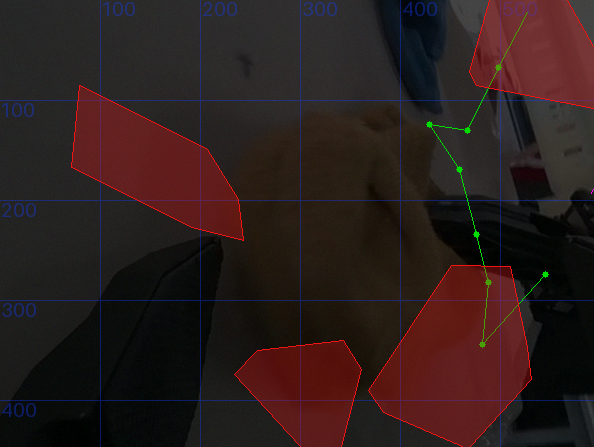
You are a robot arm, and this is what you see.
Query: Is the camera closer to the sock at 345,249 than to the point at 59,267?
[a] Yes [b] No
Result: b
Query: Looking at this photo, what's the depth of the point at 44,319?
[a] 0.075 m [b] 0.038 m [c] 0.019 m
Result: a
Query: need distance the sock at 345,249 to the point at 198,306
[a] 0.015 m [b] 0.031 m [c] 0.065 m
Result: b
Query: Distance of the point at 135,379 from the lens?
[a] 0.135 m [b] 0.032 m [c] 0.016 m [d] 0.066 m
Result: d
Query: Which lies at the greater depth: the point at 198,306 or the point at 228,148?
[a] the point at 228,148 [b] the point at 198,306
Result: a
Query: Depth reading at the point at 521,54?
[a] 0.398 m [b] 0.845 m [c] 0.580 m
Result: a
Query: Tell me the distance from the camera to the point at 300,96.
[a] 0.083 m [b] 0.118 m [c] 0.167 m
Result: c
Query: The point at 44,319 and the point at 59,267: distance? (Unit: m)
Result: 0.008 m
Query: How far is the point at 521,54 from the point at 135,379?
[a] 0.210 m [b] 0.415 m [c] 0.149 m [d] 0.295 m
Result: b
